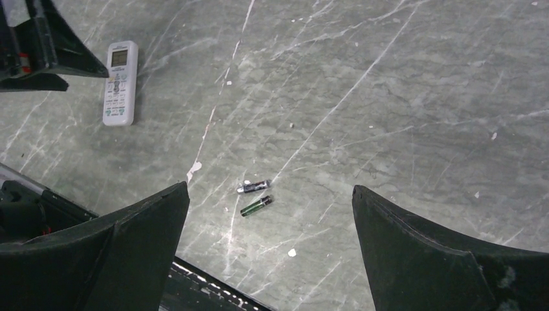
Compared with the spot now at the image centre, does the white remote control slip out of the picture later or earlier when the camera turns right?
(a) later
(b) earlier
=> (b) earlier
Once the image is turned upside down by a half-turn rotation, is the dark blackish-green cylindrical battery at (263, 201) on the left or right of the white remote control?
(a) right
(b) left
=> (b) left
